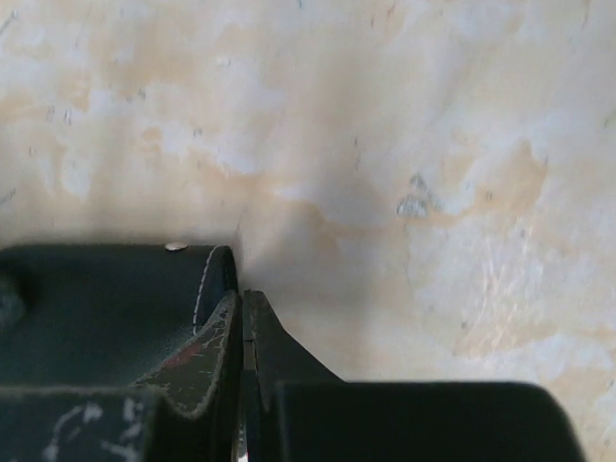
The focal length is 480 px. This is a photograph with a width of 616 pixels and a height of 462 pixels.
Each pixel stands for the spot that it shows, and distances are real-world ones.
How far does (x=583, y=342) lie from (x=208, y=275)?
109 mm

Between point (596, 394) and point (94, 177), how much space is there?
16.5cm

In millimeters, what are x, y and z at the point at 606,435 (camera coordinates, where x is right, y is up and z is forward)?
(84, -58, 142)

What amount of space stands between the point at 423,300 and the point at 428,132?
48 mm

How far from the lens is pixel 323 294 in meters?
0.15

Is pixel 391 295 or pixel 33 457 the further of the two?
pixel 391 295

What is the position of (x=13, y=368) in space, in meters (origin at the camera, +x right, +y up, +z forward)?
(-0.104, -0.048, 0.156)

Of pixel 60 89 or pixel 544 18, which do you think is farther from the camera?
pixel 60 89

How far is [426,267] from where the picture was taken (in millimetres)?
142

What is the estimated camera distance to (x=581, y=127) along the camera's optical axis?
129 millimetres

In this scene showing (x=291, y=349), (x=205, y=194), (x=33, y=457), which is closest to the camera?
(x=33, y=457)

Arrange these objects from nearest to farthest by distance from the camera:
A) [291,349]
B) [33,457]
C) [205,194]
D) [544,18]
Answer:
[33,457] < [291,349] < [544,18] < [205,194]

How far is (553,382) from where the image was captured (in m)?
0.14

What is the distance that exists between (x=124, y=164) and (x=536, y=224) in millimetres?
124

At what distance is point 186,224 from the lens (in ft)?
0.49

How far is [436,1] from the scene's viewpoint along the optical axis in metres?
0.13

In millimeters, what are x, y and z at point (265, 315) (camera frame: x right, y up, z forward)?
(-11, -21, 117)

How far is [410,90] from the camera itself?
0.13 m

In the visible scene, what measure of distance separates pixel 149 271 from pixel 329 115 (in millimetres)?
74

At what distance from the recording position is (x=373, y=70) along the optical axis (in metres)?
0.13

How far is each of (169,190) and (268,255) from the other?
3.8cm

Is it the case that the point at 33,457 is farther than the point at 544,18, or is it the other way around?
the point at 544,18

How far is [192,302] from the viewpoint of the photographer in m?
0.15
